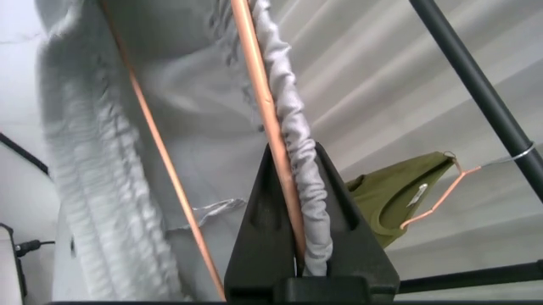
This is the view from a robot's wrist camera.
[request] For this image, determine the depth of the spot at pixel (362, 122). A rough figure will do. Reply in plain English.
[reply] The spot at pixel (362, 122) is at a depth of 116 centimeters.
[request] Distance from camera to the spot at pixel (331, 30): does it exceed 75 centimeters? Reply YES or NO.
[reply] YES
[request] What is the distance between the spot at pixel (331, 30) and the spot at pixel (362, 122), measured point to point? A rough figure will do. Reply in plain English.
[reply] distance from the spot at pixel (331, 30) to the spot at pixel (362, 122) is roughly 44 centimeters
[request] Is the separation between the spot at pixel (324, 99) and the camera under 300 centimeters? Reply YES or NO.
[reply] YES
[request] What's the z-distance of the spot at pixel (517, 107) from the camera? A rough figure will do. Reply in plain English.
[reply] The estimated depth of the spot at pixel (517, 107) from the camera is 78 centimeters.
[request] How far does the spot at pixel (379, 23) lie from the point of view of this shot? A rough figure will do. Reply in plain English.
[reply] The distance between the lens and the spot at pixel (379, 23) is 107 centimeters.
